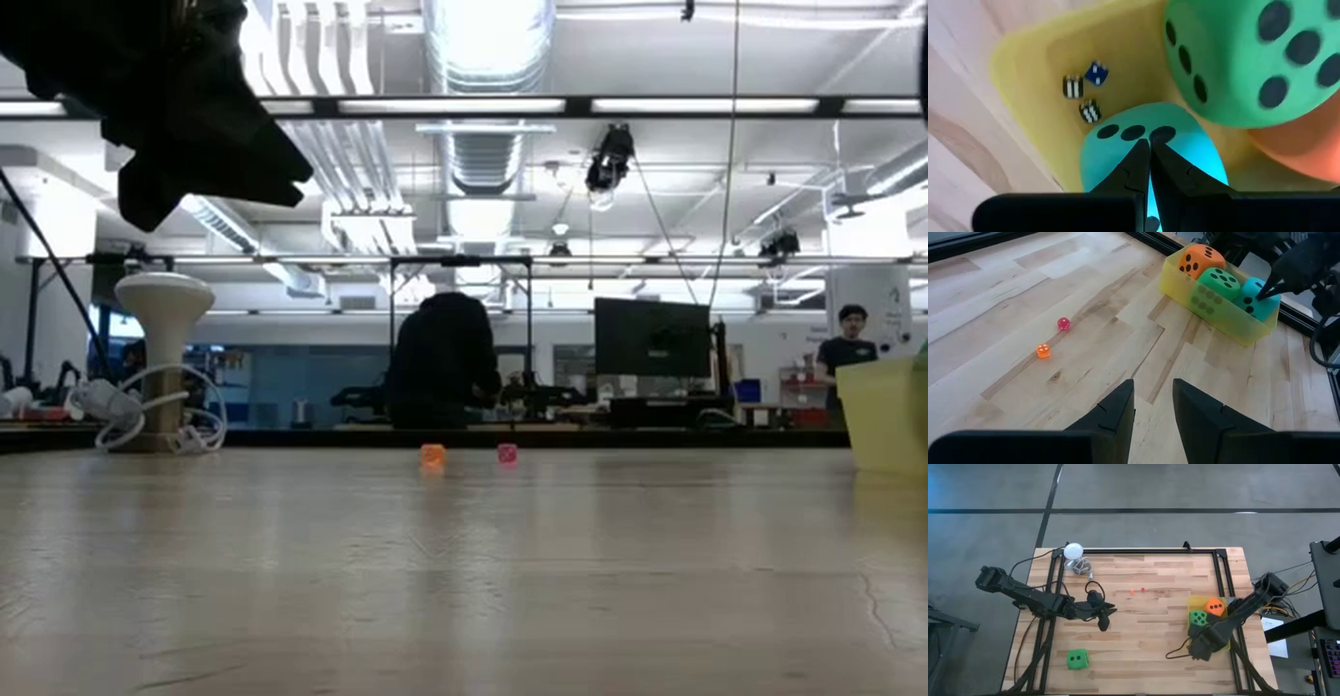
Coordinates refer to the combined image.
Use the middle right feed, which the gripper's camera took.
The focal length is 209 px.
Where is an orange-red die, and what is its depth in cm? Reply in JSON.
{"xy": [1202, 261], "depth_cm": 46.2}
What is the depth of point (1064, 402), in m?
0.255
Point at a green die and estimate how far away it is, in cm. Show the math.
Pixel: (1215, 287)
Edges: (1202, 273), (1238, 292)
Size in the image = √((1238 - 1202)² + (292 - 273)²) = 41 px
Real size ≈ 7.8 cm
Distance from the camera = focal length · real size / size in the image = 209 · 7.8 / 41 = 39.8 cm
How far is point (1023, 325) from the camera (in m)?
0.304
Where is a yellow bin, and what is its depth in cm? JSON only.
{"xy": [1230, 328], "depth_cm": 42.1}
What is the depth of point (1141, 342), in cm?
35.6
